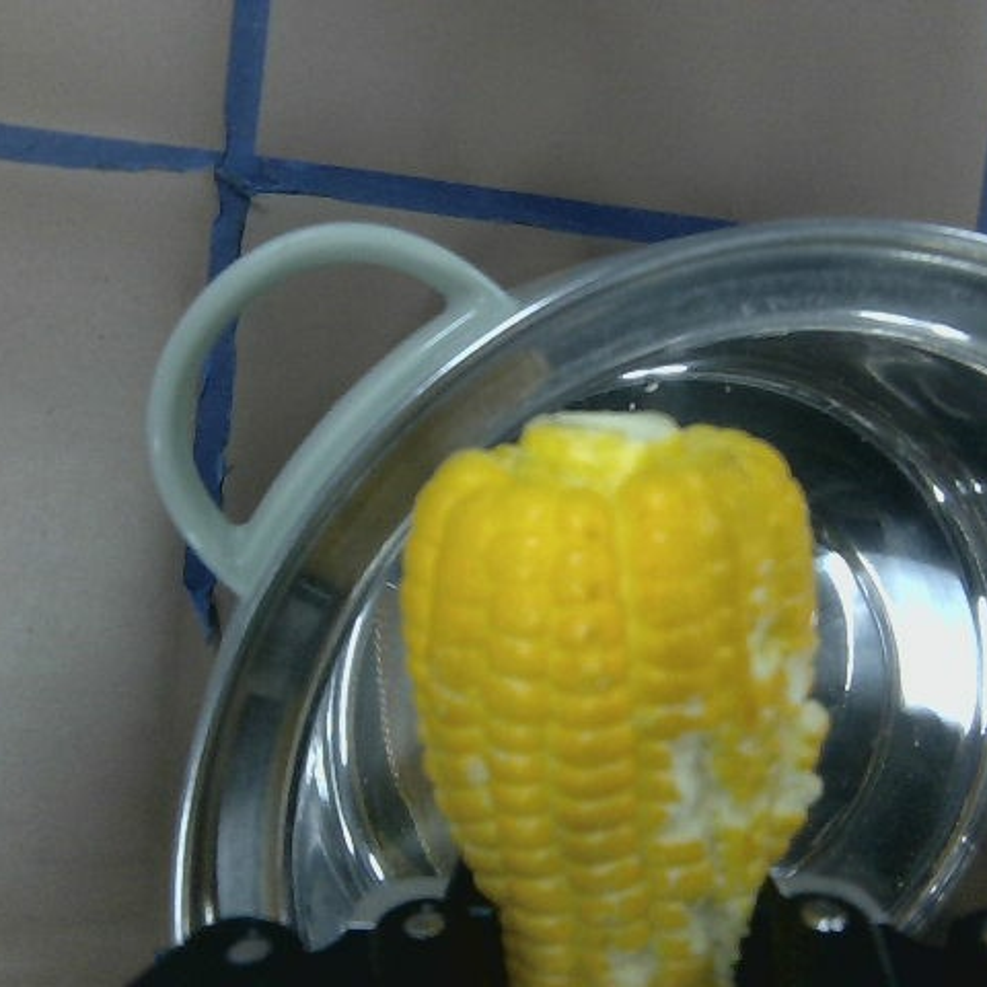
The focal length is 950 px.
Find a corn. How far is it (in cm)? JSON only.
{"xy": [609, 570], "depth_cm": 11.7}
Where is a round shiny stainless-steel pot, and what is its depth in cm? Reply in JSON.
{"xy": [965, 401], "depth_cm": 21.1}
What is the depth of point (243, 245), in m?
0.257
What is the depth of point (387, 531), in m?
0.171
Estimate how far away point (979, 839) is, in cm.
25.9
